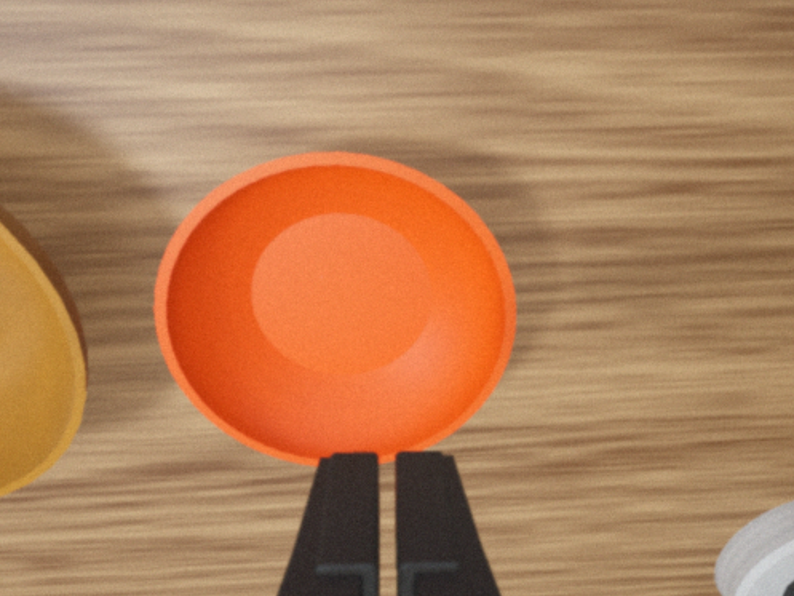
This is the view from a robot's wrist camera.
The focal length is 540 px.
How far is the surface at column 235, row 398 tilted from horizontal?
54 degrees
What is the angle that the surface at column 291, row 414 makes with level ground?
47 degrees
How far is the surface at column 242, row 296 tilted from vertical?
55 degrees
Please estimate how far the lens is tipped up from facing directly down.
26 degrees
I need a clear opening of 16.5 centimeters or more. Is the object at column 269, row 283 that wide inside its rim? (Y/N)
N
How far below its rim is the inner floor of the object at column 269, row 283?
2.4 centimeters
